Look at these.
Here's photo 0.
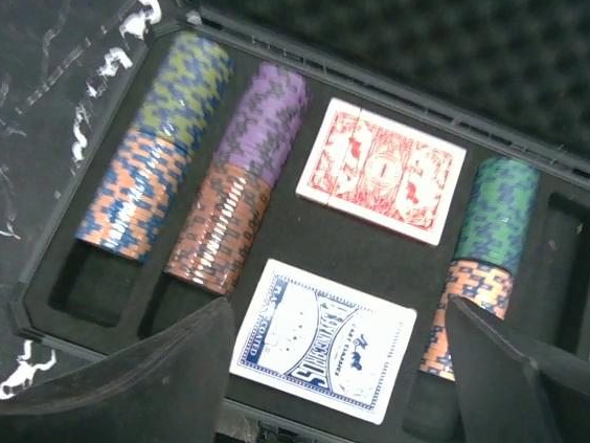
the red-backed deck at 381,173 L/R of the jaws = right
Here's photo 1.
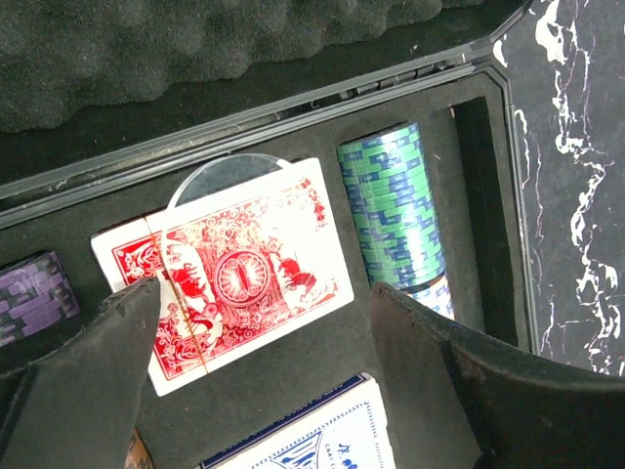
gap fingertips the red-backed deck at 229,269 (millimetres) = 17
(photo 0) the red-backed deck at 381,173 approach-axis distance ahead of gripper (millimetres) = 127
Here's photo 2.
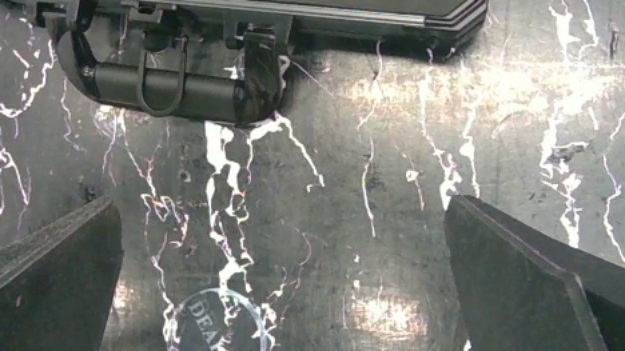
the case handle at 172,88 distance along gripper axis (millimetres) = 146
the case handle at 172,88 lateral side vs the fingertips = left
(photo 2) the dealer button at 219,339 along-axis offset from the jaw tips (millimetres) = 39
